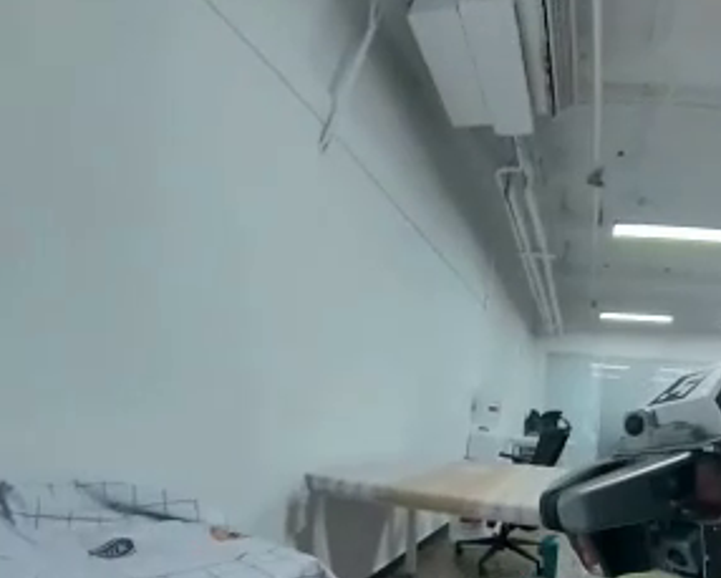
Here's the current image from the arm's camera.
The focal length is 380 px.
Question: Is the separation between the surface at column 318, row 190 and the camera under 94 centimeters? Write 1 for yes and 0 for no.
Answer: 0

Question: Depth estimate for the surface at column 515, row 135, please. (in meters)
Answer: 2.376 meters

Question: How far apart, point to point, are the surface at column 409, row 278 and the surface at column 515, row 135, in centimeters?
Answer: 117.7 centimeters

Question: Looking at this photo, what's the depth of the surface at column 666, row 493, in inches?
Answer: 6.1 inches

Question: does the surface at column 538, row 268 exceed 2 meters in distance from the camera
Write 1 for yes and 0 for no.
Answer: 1

